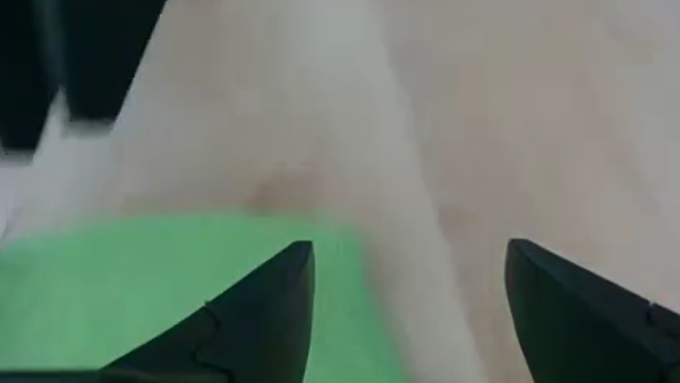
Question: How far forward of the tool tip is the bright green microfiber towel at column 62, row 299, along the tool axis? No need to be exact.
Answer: Approximately 3 inches.

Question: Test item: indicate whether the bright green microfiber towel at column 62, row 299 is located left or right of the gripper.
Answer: That's left.

